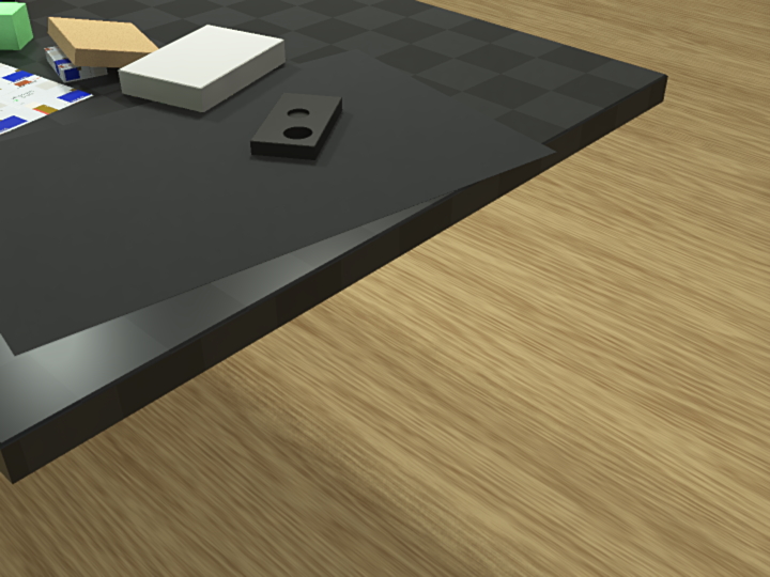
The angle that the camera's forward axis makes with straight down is 55°.
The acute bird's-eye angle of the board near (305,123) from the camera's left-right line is 79°.
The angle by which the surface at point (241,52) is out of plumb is 90°.
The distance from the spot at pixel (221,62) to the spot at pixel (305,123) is 0.133 metres.
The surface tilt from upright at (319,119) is 90°.
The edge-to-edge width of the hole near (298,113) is 0.019 metres.
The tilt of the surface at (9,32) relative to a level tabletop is 89°.
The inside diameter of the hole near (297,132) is 0.024 metres.
